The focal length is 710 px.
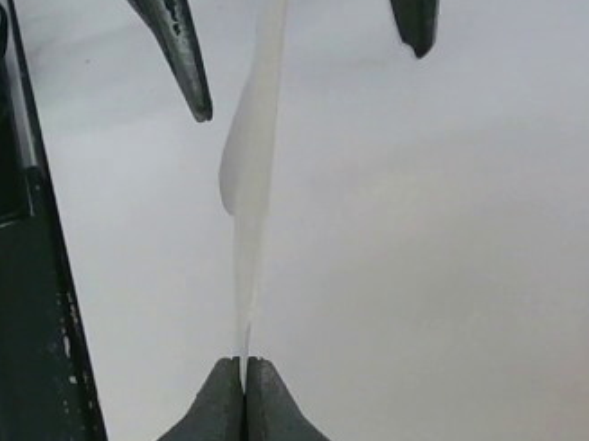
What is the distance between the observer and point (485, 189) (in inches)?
20.18

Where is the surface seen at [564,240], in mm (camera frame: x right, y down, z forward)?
(184, 14, 493)

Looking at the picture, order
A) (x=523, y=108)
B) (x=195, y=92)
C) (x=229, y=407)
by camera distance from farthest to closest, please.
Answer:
1. (x=523, y=108)
2. (x=195, y=92)
3. (x=229, y=407)

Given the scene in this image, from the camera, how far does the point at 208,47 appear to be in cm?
58.3

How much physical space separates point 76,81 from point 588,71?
398 mm

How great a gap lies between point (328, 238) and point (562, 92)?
0.694ft

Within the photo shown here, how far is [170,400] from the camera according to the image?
45.1 cm

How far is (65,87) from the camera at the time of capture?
573 millimetres

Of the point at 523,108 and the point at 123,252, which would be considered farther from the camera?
the point at 523,108

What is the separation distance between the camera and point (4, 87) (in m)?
0.556

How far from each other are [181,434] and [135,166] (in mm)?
456

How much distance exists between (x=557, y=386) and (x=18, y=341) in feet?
1.174

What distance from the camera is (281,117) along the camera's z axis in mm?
548

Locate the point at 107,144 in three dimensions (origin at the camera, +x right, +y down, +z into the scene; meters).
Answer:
(-0.145, -0.058, 0.545)

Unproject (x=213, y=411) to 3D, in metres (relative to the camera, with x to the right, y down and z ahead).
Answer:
(-0.013, 0.029, 0.106)

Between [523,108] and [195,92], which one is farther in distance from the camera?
[523,108]

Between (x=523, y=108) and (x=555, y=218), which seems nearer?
(x=555, y=218)

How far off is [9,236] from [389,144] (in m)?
0.288

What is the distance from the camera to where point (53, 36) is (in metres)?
0.597

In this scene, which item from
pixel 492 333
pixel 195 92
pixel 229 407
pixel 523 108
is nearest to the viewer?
pixel 229 407

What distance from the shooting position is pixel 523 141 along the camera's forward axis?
20.85 inches

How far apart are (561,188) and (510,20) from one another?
152 mm

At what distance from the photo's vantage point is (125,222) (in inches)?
20.21
